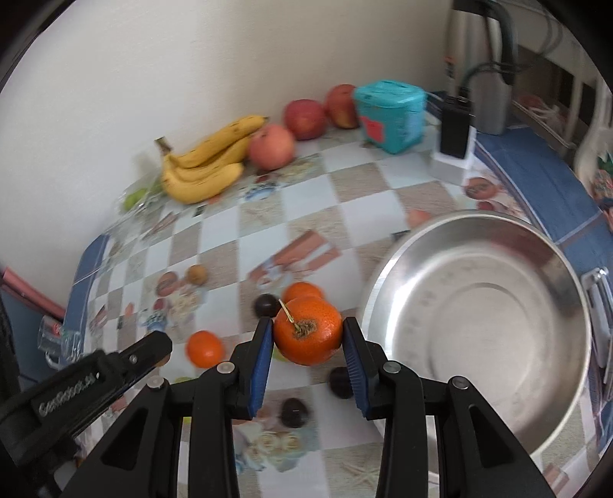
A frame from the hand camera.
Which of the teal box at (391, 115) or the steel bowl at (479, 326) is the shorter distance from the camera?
The steel bowl
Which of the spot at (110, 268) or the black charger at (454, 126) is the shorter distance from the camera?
The black charger at (454, 126)
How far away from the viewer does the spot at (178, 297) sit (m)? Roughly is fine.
0.28 m
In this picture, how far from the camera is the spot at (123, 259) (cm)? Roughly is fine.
38 cm
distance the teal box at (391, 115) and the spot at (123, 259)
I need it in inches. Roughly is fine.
21 in
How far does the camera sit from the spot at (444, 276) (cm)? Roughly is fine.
19 cm
